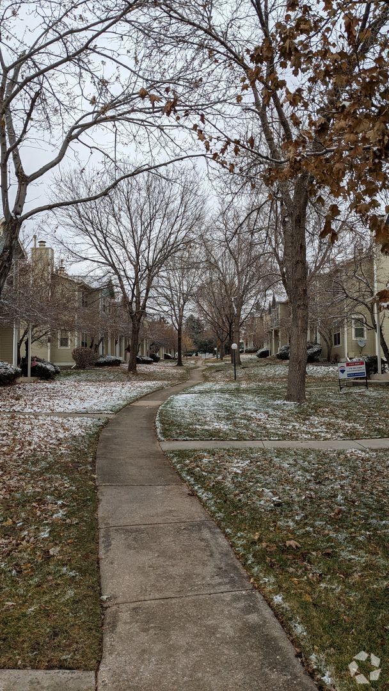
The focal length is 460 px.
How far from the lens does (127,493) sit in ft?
17.7

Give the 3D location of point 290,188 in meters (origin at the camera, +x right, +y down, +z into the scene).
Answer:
(2.16, -3.55, 10.36)

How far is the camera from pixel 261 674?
2.36 m

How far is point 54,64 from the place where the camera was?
671 cm

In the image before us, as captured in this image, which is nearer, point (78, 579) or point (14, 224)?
point (78, 579)

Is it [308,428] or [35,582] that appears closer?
[35,582]

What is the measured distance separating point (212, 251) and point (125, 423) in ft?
64.4

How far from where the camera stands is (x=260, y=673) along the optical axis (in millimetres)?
2359

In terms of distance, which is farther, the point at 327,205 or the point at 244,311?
the point at 244,311

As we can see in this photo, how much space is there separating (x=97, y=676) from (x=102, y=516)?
7.72 feet

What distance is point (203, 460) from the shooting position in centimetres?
690

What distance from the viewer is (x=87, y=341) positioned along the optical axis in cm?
3894

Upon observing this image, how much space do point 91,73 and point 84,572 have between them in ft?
24.0

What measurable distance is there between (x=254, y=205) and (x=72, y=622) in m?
14.1

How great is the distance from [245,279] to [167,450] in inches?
887

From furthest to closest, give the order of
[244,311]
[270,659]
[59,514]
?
[244,311], [59,514], [270,659]

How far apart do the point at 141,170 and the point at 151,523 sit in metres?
5.42

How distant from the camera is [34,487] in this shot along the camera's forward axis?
5.40 metres

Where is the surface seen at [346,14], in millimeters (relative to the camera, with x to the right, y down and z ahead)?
(1245, -2713, 3754)

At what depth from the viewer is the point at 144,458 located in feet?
23.5

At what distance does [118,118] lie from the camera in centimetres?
742

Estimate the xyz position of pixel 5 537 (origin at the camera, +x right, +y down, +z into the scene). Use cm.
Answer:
(-168, 171, 407)

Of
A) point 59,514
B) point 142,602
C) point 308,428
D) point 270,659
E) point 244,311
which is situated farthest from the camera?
point 244,311
